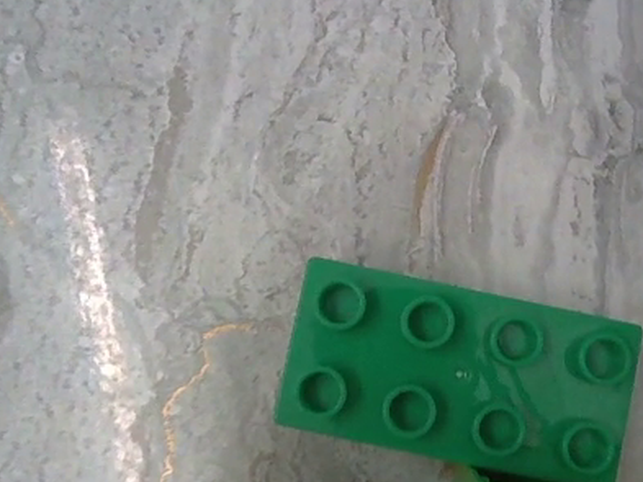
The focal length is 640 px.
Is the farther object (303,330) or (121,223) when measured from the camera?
(121,223)

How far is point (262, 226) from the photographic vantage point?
14.1cm

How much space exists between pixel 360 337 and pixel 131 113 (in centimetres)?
7.4

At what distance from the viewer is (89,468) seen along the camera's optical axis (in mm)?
136

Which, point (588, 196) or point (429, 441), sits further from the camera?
point (588, 196)

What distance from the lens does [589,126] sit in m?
0.137

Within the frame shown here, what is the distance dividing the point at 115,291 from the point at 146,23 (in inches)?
2.35

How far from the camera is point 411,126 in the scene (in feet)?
0.462

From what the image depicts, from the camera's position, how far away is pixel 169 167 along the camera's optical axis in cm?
14.5

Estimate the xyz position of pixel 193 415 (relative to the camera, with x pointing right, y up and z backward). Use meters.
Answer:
(-0.027, -0.037, -0.136)

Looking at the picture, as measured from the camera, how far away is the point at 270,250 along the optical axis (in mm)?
140

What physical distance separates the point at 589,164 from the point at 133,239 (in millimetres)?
100

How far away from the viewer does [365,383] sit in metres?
0.113

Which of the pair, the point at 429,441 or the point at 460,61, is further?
the point at 460,61

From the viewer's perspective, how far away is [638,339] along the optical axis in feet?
0.363

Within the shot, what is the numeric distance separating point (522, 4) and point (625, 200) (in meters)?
0.049

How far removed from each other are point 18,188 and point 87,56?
3.3 cm

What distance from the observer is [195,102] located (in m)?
0.147

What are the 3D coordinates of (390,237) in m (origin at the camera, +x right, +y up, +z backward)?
(0.015, 0.001, -0.137)

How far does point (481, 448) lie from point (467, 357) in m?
0.016

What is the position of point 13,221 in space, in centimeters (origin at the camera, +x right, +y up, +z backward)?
(-6.6, 0.4, -14.7)
